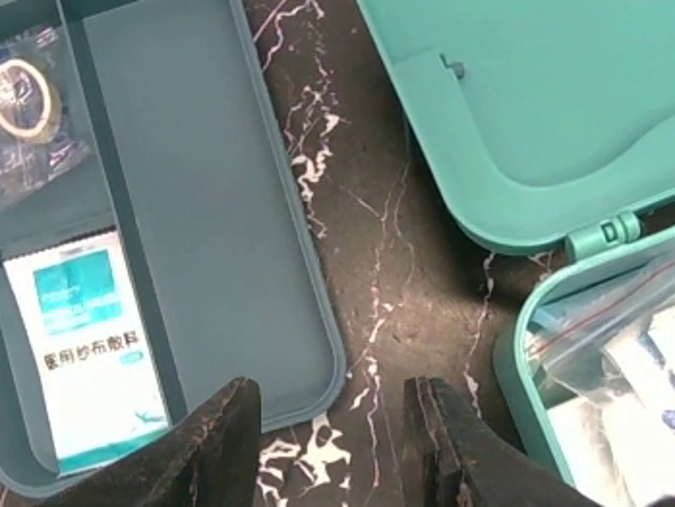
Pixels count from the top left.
<question>Is the separation between the spot at pixel x=62, y=393 and the camera under 80 centimetres? Return a boolean.</question>
<answer>true</answer>
<question>What is the true 3D distance from the spot at pixel x=294, y=341 to the spot at pixel x=579, y=293? Answer in a sentence.</question>
<answer>The distance from the spot at pixel x=294, y=341 to the spot at pixel x=579, y=293 is 12.6 centimetres.</answer>
<question>For this image, determine the depth of the spot at pixel x=374, y=235. Answer in a sentence.</question>
<answer>The scene depth at the spot at pixel x=374, y=235 is 34.1 centimetres.</answer>
<question>the depth at the spot at pixel x=37, y=132? Answer in a sentence.</question>
<answer>From the lens, the spot at pixel x=37, y=132 is about 34.8 centimetres away.</answer>
